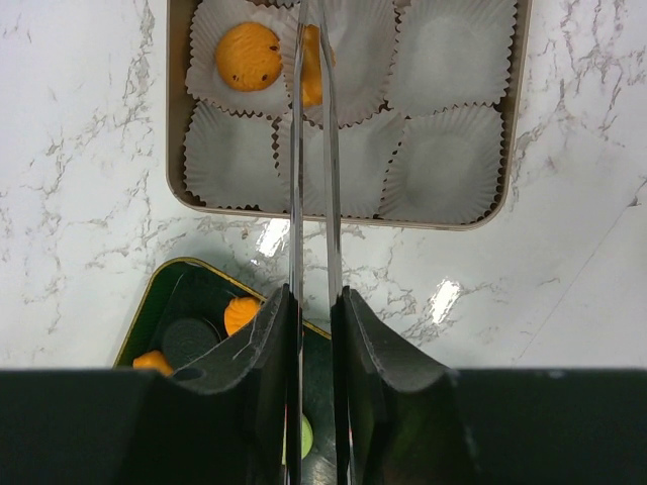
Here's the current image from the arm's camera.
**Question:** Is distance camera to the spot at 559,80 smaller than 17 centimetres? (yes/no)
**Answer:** no

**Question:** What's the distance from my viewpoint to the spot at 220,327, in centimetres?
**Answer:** Approximately 28.5 centimetres.

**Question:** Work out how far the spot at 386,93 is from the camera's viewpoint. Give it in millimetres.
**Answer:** It's 222 millimetres away.

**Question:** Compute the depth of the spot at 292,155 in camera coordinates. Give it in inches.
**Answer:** I'd estimate 9.5 inches.

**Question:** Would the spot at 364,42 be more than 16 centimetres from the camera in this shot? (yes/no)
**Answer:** yes

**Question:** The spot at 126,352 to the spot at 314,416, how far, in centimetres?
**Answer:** ~14.4 centimetres

